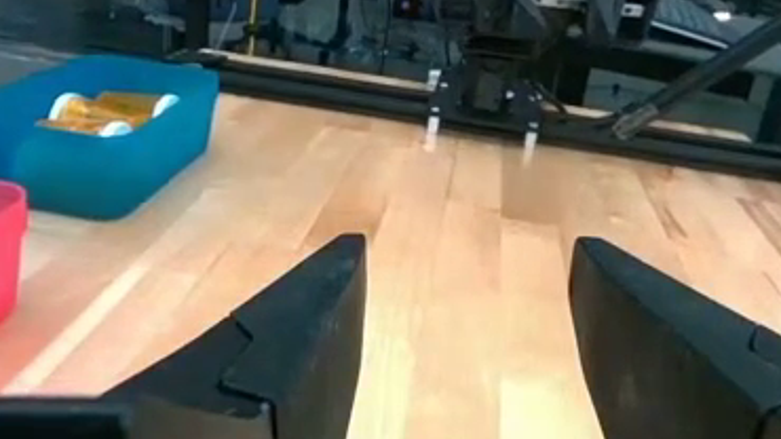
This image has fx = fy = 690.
How far are the pincers' tips from the blue bin @ (89,176)? Tell me briefly.
Answer:
Distance from the fingertips to the blue bin @ (89,176): 43.3 centimetres.
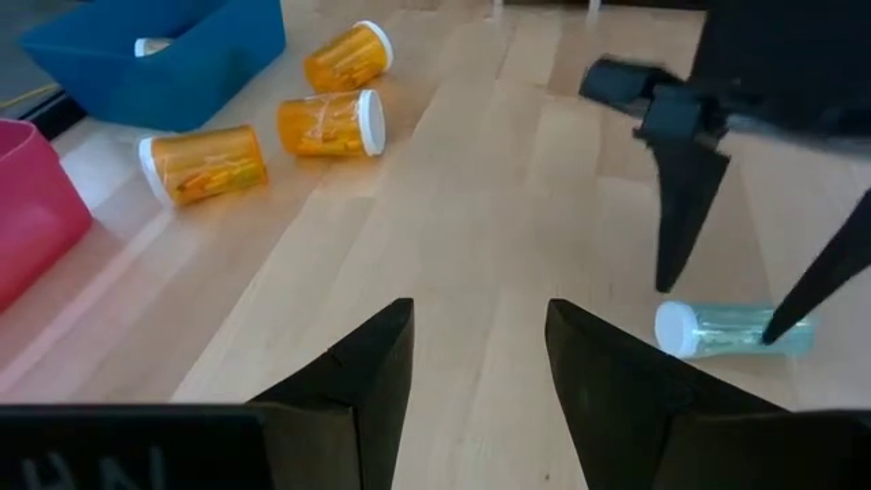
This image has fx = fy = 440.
How far are the pincers' tips from the blue bin @ (161,90)? Tell me briefly.
Answer:
Distance from the fingertips to the blue bin @ (161,90): 34.5 centimetres.
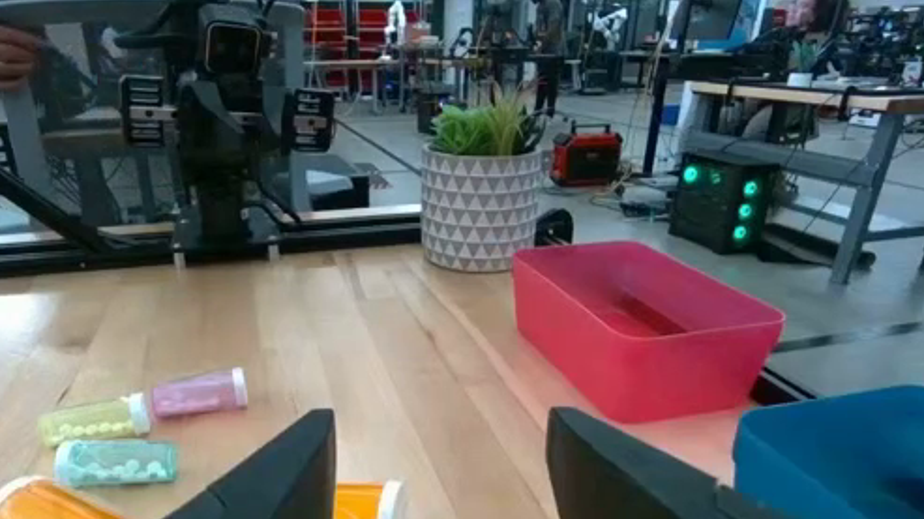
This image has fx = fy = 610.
How far are the pincers' tips from the blue bin @ (870,463)? Tell me briefly.
Answer:
Distance from the fingertips to the blue bin @ (870,463): 32.0 centimetres.
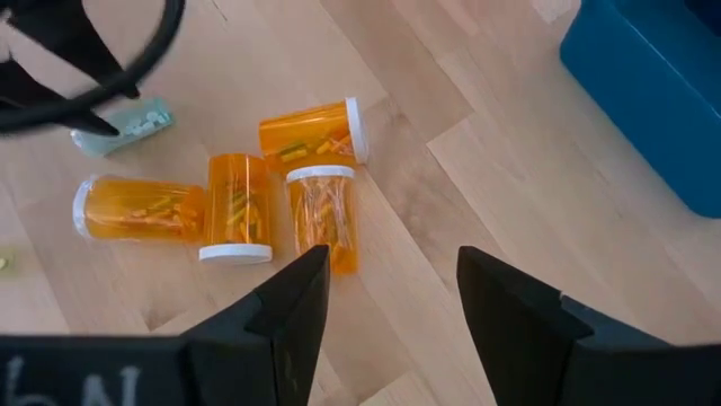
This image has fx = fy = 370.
How far are the pincers' tips from the orange bottle @ (237,244)? Tell me briefly.
Answer:
Distance from the fingertips to the orange bottle @ (237,244): 14.0 centimetres.
